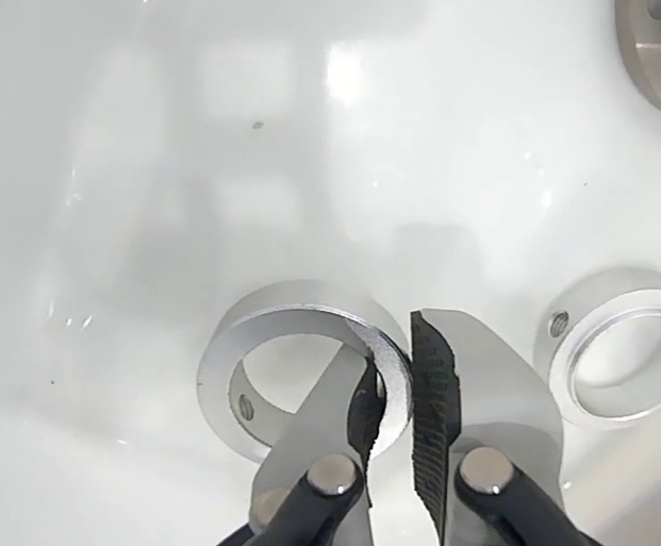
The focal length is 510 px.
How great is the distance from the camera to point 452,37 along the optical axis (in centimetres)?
11.0

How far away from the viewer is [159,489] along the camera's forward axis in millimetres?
170

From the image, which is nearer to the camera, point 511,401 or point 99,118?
point 511,401

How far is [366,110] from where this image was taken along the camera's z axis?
0.117m

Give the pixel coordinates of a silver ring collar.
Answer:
(281, 325)

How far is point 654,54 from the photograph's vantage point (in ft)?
0.333

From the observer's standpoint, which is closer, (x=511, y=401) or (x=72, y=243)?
(x=511, y=401)

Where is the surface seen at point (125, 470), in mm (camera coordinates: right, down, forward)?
(-64, 61, 166)

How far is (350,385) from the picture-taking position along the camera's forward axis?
0.114 m

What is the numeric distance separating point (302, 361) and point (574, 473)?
10.9 cm

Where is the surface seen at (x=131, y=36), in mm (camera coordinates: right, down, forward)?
(-38, -45, 114)

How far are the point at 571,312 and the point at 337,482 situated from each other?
0.086 m

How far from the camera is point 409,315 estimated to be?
12.5 centimetres

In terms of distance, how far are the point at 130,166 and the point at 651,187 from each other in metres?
0.123

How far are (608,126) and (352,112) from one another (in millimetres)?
60

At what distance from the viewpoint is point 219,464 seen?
0.540ft

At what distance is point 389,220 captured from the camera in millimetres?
128
